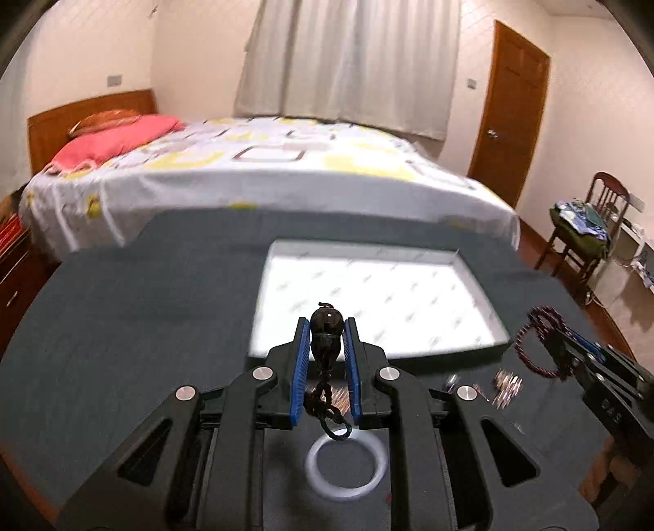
In this image, which is closer: the spot at <153, 327> or the spot at <488, 218>?
That's the spot at <153, 327>.
In this image, which is closer: the spot at <236, 391> or the spot at <402, 262>?
That's the spot at <236, 391>.
In this image, which is closer: the spot at <196, 78> or the spot at <227, 397>?
That's the spot at <227, 397>.
From this vantage point, how far off is the spot at <490, 166>?
It's about 1.927 m away.
Q: distance between the spot at <488, 218> and the spot at <236, 391>?
Approximately 0.785 m.
